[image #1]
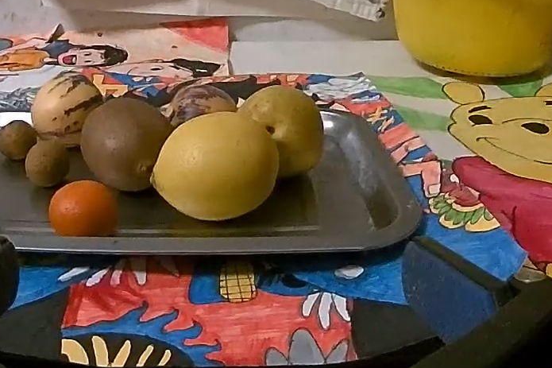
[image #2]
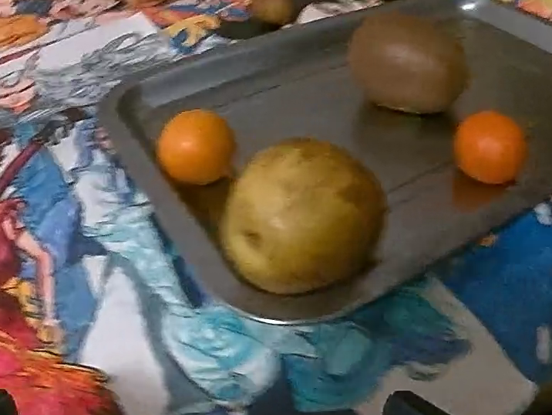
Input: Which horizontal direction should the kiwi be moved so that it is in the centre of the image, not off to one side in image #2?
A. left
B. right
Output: A
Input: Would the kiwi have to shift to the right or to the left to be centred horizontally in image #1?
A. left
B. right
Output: B
